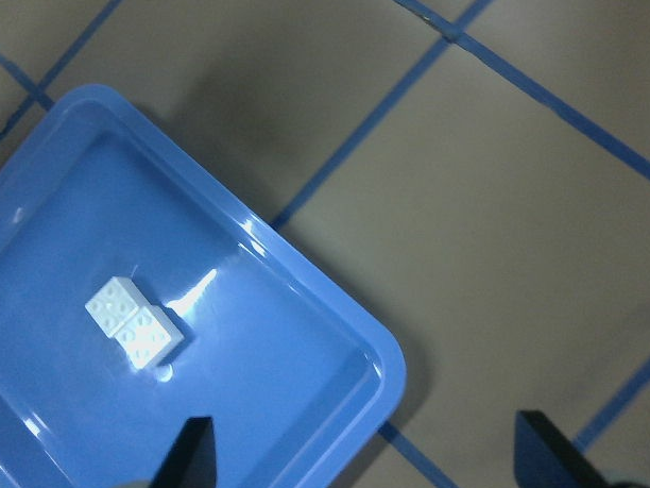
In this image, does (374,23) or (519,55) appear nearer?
(519,55)

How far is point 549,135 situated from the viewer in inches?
12.91

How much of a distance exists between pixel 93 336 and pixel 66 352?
0.026 metres

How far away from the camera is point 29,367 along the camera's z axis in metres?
0.382

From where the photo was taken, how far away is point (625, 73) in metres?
0.323

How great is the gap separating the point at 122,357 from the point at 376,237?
209 millimetres

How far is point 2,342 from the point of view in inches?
15.34

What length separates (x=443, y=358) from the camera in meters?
0.324

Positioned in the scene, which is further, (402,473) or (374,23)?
(374,23)

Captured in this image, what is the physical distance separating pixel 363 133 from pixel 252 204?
0.096m

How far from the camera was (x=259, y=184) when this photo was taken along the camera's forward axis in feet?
1.196

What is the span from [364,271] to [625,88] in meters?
0.208

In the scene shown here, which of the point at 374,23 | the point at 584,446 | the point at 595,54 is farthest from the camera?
the point at 374,23

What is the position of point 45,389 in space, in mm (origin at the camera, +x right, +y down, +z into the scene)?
(-215, 112, 377)

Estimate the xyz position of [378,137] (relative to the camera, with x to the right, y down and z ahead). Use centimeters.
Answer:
(3.8, -7.5, 35.1)

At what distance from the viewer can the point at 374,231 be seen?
0.343 metres

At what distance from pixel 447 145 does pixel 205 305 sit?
20.6cm

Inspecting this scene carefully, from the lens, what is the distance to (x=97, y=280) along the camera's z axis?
38.0 centimetres

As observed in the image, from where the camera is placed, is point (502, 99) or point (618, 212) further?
point (502, 99)

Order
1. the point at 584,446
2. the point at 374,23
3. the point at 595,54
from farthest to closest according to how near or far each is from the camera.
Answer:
the point at 374,23 → the point at 595,54 → the point at 584,446

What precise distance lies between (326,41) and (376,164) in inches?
4.03

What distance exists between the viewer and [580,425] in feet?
0.996

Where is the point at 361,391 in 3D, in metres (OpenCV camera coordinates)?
(0.024, 0.098, 0.328)
